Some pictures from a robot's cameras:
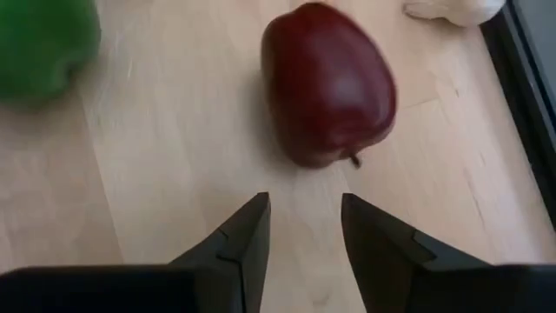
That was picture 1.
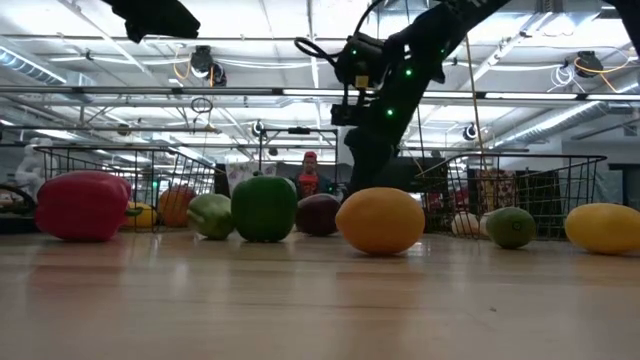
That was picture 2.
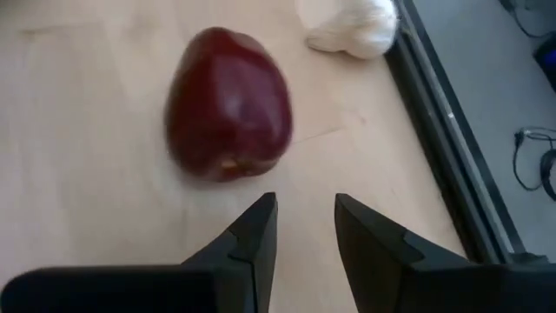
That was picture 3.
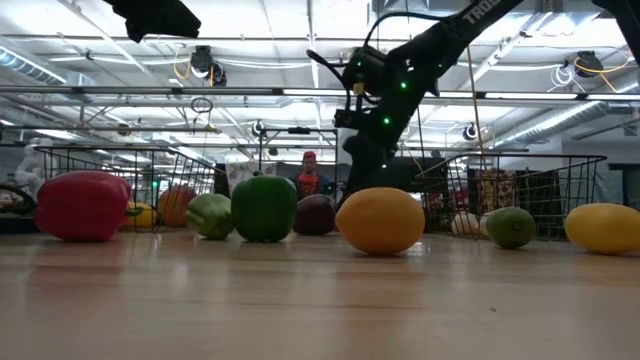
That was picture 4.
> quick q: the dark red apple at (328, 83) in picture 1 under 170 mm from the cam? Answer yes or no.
Yes
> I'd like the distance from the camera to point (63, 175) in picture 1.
Roughly 152 mm
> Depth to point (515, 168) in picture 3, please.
Roughly 1454 mm
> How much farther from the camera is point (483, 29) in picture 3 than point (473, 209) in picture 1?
1437 mm
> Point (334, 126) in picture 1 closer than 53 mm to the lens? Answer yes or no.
No
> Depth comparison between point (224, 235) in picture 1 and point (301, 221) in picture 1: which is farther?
Point (301, 221) in picture 1
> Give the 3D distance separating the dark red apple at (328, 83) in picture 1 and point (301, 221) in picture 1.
Roughly 90 mm
